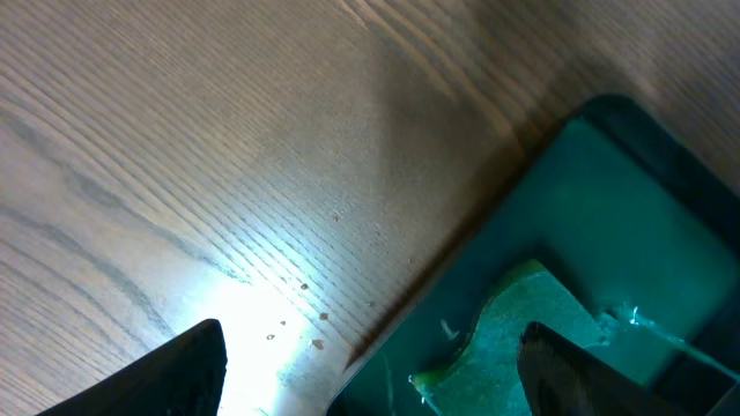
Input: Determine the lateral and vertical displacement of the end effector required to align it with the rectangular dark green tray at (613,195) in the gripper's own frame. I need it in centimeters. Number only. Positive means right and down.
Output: 16.5, 3.3
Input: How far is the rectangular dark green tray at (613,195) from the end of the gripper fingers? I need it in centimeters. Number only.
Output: 23.5
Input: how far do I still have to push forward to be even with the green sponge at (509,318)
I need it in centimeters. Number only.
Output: 11.2
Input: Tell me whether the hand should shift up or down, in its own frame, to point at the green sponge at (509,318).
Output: down
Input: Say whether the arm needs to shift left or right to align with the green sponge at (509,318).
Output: right
